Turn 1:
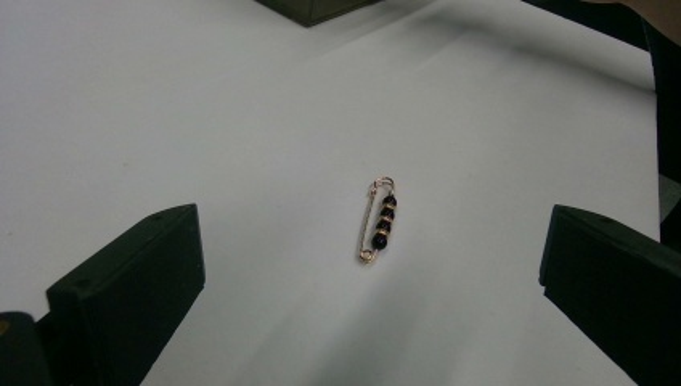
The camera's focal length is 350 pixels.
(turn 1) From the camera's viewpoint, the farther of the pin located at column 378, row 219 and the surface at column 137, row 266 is the pin located at column 378, row 219.
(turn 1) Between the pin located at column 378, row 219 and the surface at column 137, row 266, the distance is 132 mm.
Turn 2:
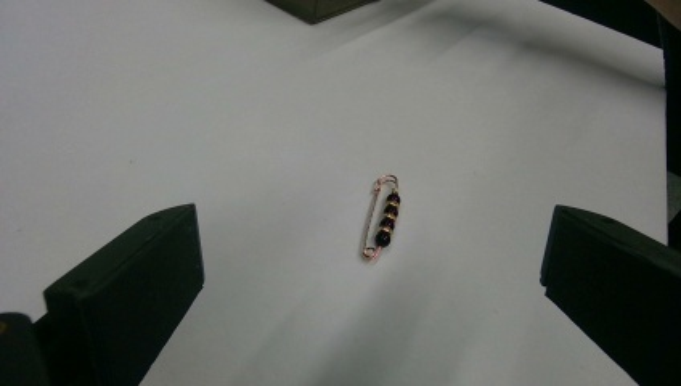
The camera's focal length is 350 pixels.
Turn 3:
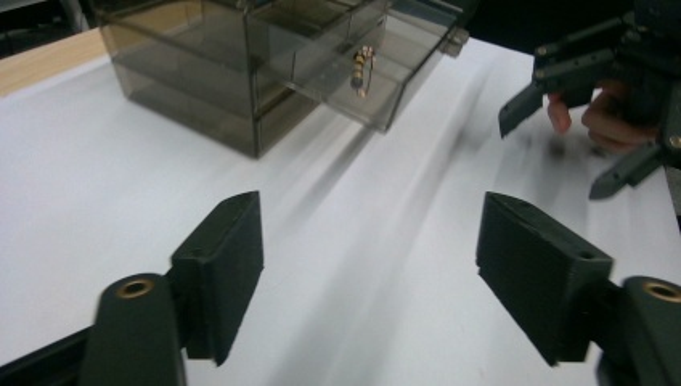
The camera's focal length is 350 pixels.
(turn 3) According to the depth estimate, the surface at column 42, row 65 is 330 mm from the camera.
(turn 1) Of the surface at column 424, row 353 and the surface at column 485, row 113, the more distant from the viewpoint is the surface at column 485, row 113.
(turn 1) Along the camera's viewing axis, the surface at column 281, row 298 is 146 mm out.
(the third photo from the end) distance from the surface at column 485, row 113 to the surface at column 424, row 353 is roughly 200 mm
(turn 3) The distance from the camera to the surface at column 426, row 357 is 177 mm.
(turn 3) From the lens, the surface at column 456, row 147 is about 295 mm away.
